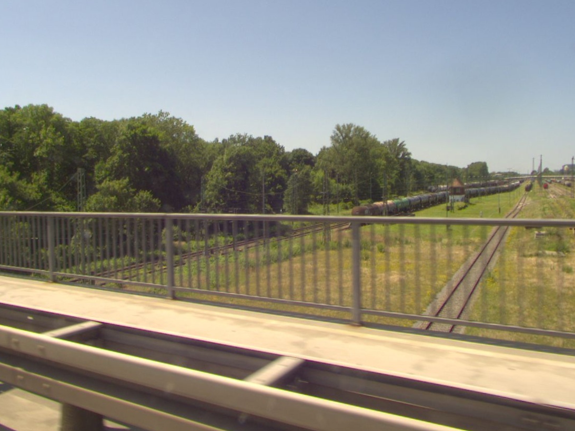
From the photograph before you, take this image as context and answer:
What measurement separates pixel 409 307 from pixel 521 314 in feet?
24.9

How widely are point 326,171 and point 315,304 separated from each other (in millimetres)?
36661

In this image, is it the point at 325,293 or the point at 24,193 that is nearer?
the point at 325,293

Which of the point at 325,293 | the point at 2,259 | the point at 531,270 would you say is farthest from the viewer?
the point at 531,270

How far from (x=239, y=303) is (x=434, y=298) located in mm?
16383

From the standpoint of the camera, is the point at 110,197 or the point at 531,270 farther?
the point at 110,197

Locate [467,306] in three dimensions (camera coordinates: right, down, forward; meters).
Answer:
(14.19, 6.91, 42.53)

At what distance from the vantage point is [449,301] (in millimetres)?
44151

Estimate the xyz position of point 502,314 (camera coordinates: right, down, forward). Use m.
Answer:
(15.27, 6.78, 38.60)

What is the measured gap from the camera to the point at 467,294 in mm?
47180

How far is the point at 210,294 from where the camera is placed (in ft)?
149

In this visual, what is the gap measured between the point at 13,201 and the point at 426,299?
55.5m

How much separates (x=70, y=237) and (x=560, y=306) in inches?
1611

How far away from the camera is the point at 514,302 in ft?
136

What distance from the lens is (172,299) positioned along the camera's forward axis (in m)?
43.2

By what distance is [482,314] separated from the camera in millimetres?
38792

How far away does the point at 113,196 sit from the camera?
6867 centimetres

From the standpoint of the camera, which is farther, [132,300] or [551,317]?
[132,300]

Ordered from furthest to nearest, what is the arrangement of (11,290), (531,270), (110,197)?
(110,197) → (531,270) → (11,290)

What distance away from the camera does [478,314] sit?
3897cm

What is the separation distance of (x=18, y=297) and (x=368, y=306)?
35935 mm

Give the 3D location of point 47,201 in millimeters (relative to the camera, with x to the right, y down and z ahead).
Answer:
(-35211, -1909, 72987)

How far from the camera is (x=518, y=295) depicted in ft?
144
